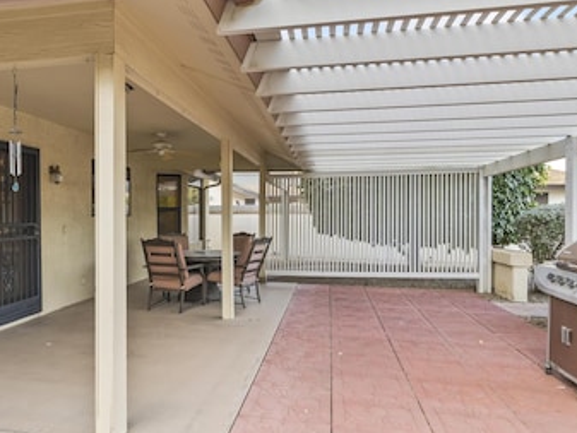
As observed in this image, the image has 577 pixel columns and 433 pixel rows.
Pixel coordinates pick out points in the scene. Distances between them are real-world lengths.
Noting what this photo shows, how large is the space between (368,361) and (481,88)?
9.27 feet

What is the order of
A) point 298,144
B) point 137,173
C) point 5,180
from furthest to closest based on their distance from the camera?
point 137,173 → point 298,144 → point 5,180

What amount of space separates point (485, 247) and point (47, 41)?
8901mm

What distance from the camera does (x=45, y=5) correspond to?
2408mm

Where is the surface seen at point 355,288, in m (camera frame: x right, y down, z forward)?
(1.27, 1.45, 9.80)

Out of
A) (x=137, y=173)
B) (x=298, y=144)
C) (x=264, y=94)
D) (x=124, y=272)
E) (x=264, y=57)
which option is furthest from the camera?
(x=137, y=173)

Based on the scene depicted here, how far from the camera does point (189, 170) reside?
11.0m

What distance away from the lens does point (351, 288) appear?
385 inches

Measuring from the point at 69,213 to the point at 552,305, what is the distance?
5928mm

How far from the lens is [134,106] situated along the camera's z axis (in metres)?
5.37

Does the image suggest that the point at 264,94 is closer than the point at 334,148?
Yes

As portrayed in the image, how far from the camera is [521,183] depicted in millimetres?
11485

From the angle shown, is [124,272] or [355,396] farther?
[355,396]

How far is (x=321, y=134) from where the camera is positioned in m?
6.35

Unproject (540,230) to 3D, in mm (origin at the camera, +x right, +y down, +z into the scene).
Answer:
(4683, 276, 9856)

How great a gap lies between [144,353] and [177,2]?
129 inches

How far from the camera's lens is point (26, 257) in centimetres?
570

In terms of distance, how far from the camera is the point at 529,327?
6.56 meters

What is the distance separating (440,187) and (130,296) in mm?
6519

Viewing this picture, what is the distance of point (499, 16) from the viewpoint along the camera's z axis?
3.34m

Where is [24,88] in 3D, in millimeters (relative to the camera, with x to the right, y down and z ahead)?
(-2601, -1266, 4358)

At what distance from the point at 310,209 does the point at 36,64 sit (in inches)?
318

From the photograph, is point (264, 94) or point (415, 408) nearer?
point (415, 408)
